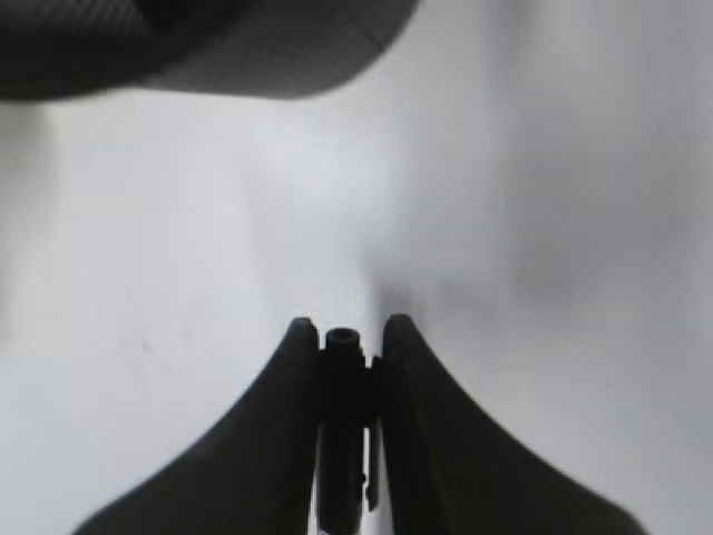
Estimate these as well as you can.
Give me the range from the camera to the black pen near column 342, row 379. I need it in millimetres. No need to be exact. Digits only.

110

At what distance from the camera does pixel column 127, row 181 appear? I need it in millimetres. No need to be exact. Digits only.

145

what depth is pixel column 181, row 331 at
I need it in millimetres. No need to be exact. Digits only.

158

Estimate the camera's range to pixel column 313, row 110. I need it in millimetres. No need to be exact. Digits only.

135

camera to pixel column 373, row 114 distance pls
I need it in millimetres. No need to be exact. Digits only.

134

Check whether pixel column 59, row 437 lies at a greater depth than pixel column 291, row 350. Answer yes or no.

Yes.

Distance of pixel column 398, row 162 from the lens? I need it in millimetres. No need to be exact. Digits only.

137

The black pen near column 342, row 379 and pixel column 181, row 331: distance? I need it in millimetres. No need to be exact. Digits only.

68

